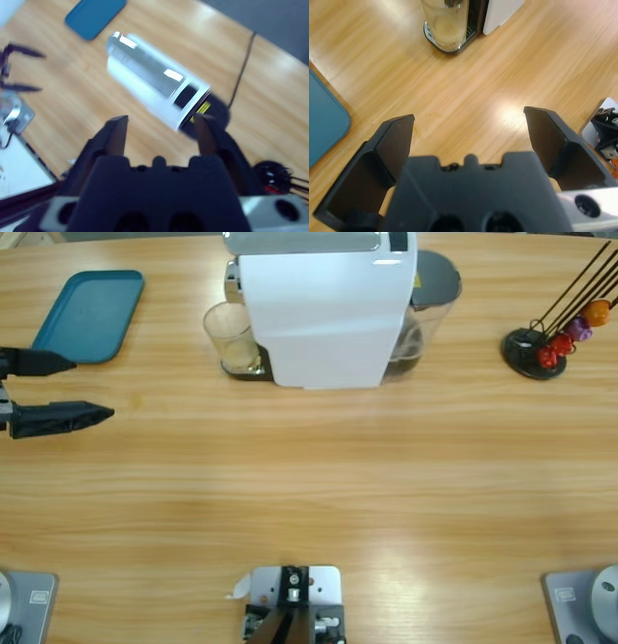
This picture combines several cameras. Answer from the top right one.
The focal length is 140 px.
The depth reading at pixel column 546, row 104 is 29.5 centimeters.
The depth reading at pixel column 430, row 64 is 28.8 centimeters.
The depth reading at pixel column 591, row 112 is 29.9 centimeters.
